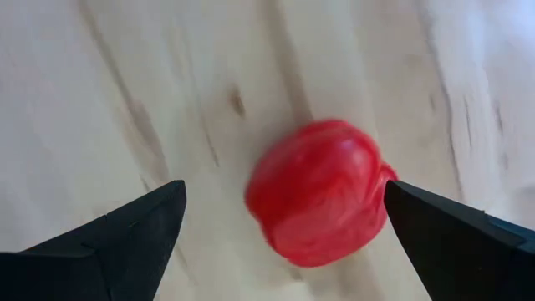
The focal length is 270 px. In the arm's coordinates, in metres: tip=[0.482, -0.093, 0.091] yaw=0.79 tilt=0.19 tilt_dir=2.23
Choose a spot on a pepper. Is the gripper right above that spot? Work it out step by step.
Pepper: at (320, 191)
Going straight down, the gripper lands at: (279, 160)
Offset right in the image ≈ 0.023 m
Offset up in the image ≈ -0.014 m
Image right, in the arm's axes = (cos(yaw), sin(yaw)) = (cos(0.79), sin(0.79)) = (0.704, 0.710)
Image up, in the arm's axes = (-sin(yaw), cos(yaw)) = (-0.710, 0.704)
Move = offset right × image right + offset up × image up = 0.023 × (0.704, 0.710) + (-0.014) × (-0.710, 0.704) = (0.026, 0.006) m
Goal = tip + move = (0.482, -0.093) + (0.026, 0.006) = (0.508, -0.087) m
Distance to move = √(0.026² + 0.006²) = 0.027 m
Lined up (within 0.02 m)? 0.027 ≥ 0.02, so no
